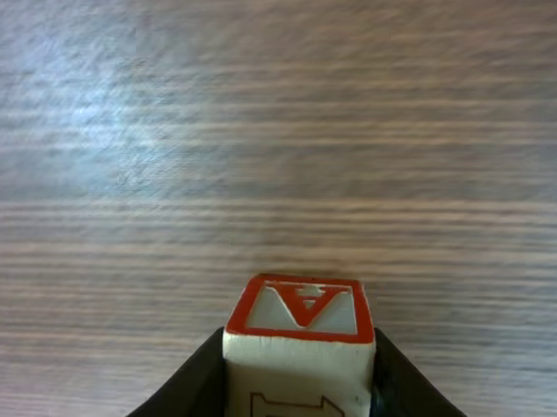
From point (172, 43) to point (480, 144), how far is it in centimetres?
7.8

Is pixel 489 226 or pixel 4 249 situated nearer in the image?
pixel 489 226

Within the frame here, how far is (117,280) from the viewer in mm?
110

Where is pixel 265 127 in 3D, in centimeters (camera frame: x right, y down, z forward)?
(-0.3, -2.0, 9.3)

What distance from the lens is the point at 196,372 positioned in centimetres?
6.9

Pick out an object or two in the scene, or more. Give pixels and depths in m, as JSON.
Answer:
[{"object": "whitish cube", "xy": [301, 315], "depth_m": 0.083}]

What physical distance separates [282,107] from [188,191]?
33 mm

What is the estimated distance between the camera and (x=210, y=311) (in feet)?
0.35

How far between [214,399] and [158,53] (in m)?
0.08

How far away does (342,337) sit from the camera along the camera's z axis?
0.245 feet

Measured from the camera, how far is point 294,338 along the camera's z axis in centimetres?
7.4

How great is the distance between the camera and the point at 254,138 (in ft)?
0.31

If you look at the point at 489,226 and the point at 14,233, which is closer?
the point at 489,226

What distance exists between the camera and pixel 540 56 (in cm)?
8.0

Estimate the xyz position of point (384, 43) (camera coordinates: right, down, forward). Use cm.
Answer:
(2.4, -3.8, 8.5)

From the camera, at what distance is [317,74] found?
0.291 ft

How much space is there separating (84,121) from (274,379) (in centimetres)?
8.0
